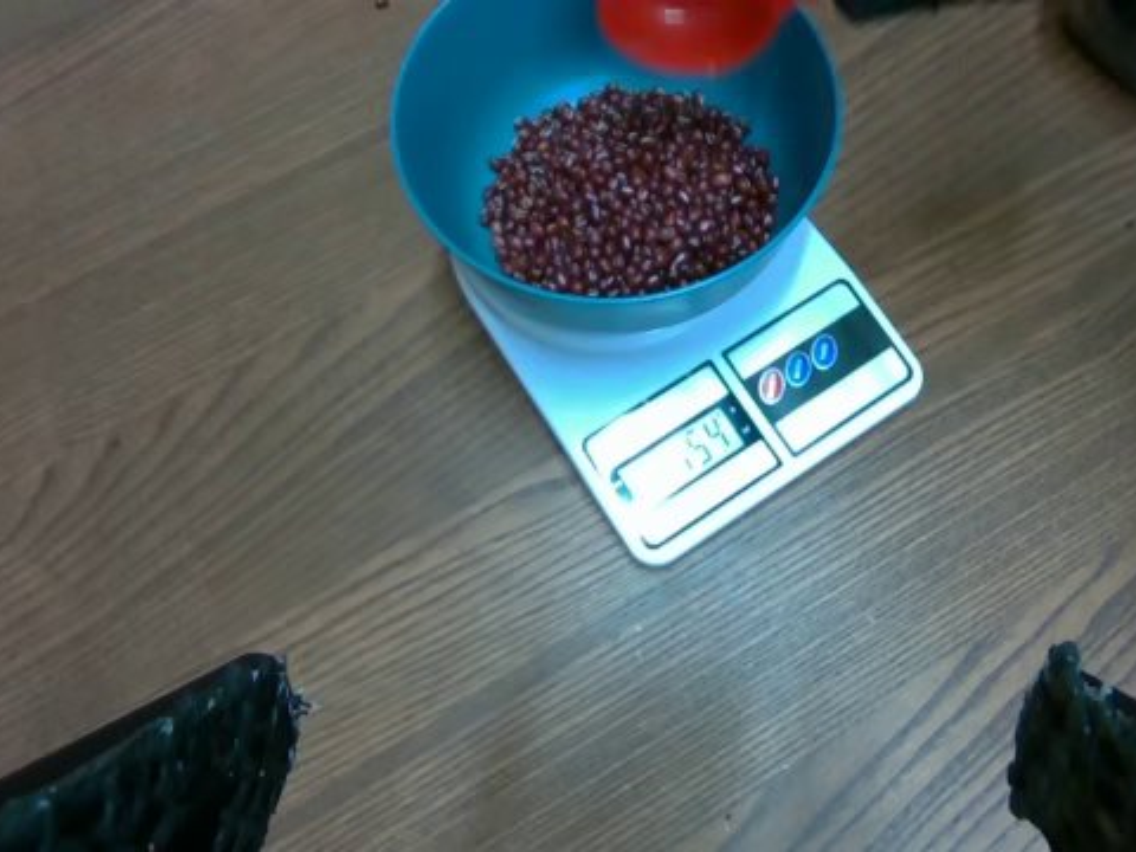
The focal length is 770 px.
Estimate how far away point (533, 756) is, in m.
0.309
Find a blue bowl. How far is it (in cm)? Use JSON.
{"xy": [510, 57], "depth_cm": 32.6}
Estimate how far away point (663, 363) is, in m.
0.337
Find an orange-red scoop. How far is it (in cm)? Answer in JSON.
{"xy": [689, 36], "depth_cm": 31.6}
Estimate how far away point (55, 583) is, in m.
0.333
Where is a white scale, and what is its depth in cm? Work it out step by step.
Pixel: (694, 410)
Opposite edges: (549, 421), (823, 238)
Span in pixels = sqrt((823 - 549)^2 + (421 - 238)^2) = 329 px
Actual span ≈ 15.0 cm
Distance = focal length * actual span / span in pixels = 770 * 15.0 / 329 = 35.1 cm
